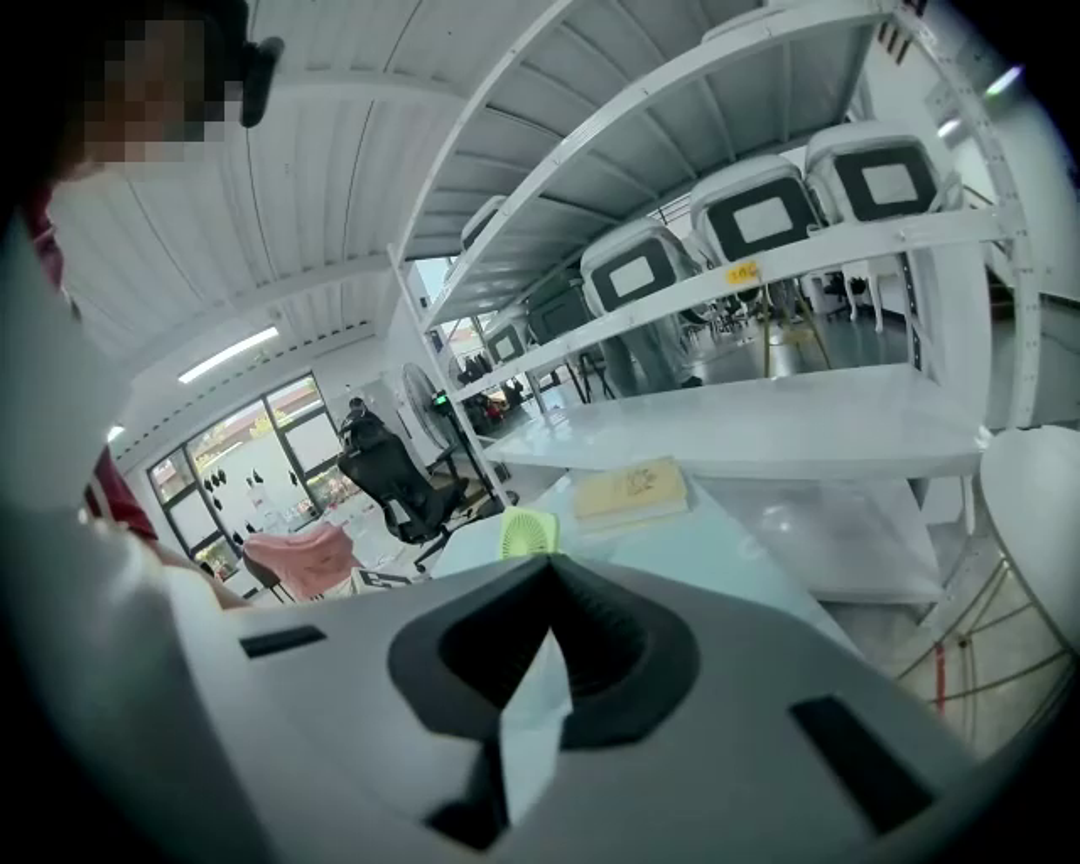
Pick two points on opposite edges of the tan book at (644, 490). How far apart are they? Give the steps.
Physical size ≈ 22.1 cm
Edges: (574, 507), (684, 481)
Size in the image = √((684 - 574)² + (507 - 481)²) = 113 px
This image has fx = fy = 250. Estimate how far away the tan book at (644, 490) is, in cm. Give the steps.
Depth = focal length · physical size / size in the image = 250 · 22.1 / 113 = 48.9 cm
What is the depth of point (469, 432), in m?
1.428
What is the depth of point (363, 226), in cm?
169.8
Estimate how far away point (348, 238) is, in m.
1.717
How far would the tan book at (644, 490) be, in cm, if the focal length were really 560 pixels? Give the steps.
Depth = focal length · physical size / size in the image = 560 · 22.1 / 113 = 109.5 cm
